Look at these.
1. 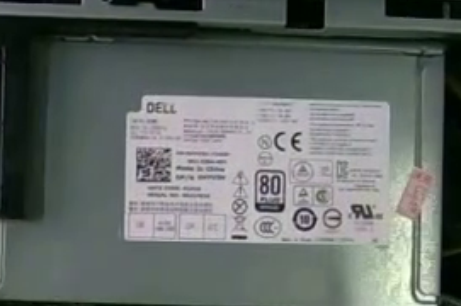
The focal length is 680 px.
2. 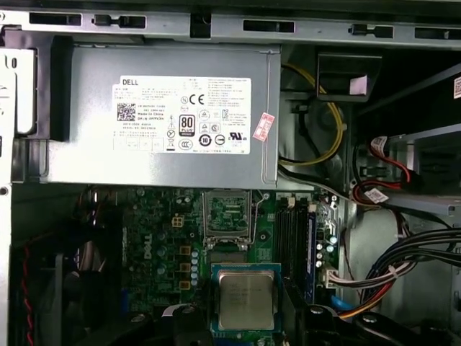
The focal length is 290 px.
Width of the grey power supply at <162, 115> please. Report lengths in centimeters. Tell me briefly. The grey power supply at <162, 115> is approximately 7.8cm in width.
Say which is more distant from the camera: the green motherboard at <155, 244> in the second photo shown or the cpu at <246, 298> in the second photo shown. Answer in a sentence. Between the green motherboard at <155, 244> in the second photo shown and the cpu at <246, 298> in the second photo shown, the one lying at greater depth is the green motherboard.
